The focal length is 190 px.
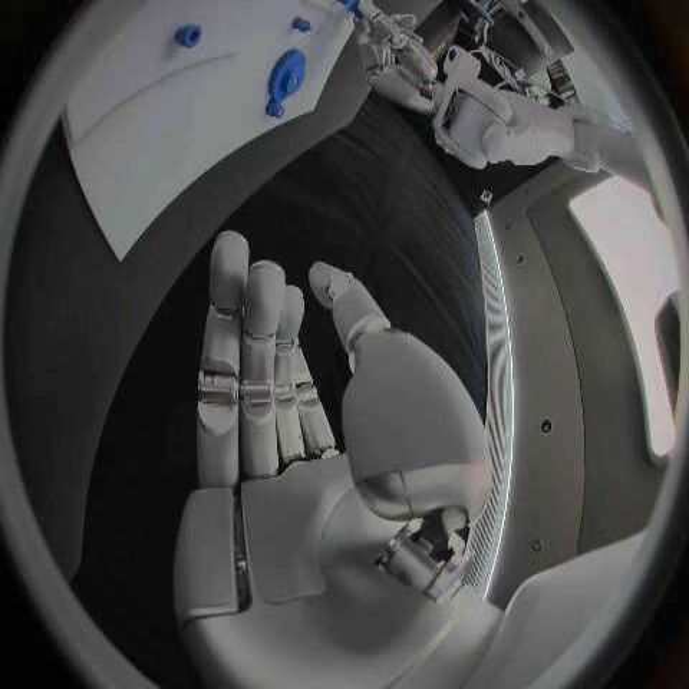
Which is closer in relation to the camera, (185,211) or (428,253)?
(185,211)

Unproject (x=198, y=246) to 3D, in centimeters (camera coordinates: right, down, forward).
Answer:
(-21.9, -12.2, 24.4)

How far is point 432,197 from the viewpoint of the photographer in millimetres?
1011

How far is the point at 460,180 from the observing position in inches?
44.57

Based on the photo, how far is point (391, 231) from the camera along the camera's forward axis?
2.698 ft

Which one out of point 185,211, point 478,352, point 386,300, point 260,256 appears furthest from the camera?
point 478,352

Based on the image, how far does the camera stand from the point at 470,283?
1100mm

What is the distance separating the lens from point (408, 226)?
87.8 centimetres

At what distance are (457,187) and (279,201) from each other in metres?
1.42

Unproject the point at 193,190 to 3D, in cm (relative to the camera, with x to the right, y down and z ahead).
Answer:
(-17.7, -15.0, 16.9)

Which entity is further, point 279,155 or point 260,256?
point 260,256

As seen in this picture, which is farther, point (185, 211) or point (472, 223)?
point (472, 223)

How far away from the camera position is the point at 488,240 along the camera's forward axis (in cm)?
116.3

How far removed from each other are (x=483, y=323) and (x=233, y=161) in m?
1.50

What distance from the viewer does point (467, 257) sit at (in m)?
1.12

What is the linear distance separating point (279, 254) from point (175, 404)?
468 millimetres

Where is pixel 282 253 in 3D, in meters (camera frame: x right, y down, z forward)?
(-0.188, -0.240, 0.606)

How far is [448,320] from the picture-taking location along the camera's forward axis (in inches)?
37.44

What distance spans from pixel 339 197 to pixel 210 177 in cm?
64.3

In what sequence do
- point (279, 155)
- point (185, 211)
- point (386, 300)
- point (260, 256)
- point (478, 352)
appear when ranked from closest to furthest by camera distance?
point (185, 211) < point (279, 155) < point (260, 256) < point (386, 300) < point (478, 352)

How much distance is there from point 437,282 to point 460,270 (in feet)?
0.97

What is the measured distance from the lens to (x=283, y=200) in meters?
0.62

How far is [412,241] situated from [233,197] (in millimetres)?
849
